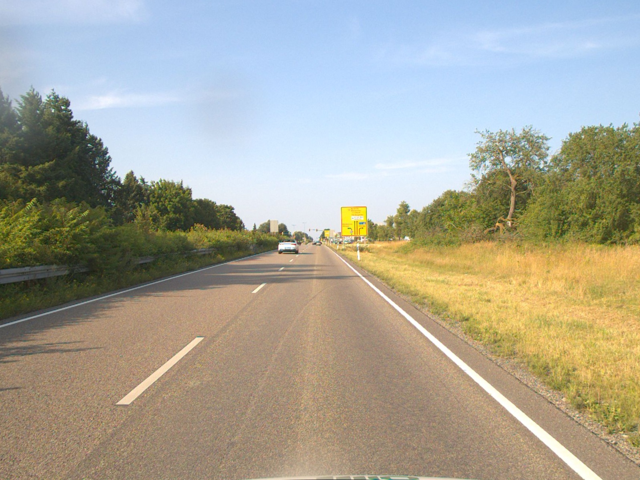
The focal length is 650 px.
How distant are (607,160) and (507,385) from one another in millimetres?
38276

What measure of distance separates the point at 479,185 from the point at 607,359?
55.1 metres

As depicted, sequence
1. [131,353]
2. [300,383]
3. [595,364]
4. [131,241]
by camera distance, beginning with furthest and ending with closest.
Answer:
1. [131,241]
2. [131,353]
3. [595,364]
4. [300,383]

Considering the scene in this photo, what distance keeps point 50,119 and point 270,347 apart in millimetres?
64855

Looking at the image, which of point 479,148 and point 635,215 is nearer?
point 635,215

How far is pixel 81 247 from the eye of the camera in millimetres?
17350

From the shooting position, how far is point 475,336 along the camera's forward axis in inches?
407

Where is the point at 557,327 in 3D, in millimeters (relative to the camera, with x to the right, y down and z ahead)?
(4083, 1438, 11041)

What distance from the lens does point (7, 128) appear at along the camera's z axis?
57998 millimetres

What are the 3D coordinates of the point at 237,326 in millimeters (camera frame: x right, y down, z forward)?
(-1421, 1411, 11105)

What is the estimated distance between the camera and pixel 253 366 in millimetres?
7650

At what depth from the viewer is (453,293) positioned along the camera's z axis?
17.2m

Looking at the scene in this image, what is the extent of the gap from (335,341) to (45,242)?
10381 millimetres

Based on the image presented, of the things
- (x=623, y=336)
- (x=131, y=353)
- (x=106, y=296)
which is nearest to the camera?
(x=131, y=353)

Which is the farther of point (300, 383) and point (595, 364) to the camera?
point (595, 364)

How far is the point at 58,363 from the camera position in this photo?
26.1 feet

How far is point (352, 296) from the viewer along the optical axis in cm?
1694

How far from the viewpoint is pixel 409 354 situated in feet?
28.2

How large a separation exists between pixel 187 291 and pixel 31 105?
56.1 metres

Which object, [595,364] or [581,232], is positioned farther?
[581,232]

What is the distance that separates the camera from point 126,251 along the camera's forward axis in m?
21.3

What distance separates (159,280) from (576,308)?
550 inches

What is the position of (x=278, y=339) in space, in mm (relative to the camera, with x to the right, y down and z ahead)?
(-622, 1426, 9712)
